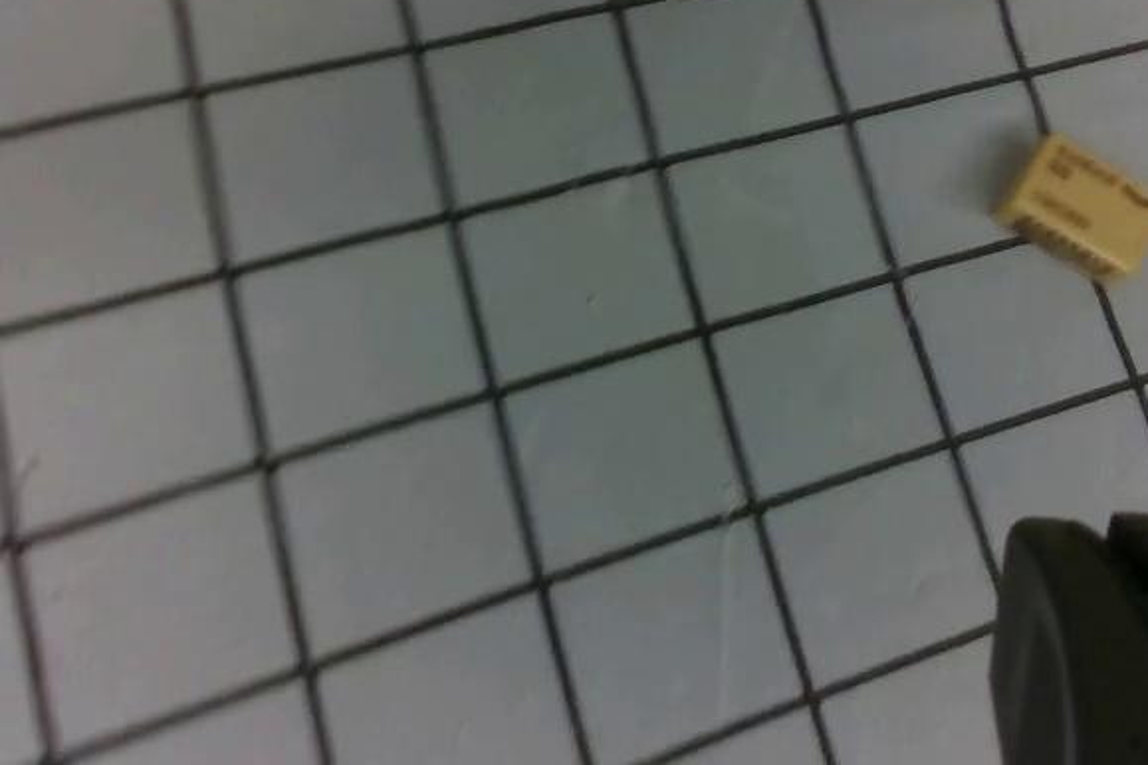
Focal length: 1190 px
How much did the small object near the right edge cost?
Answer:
The photo doesn't show its price, so I can't tell.
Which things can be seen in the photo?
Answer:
A small yellow block with dark print, a gridded surface, and a dark gripper part
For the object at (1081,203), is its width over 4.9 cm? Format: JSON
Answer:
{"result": false}
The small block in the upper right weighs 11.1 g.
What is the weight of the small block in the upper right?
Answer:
The small block weighs 11.1 g.
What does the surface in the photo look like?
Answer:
It is a pale, whitish-grey surface marked with a grid of dark lines.
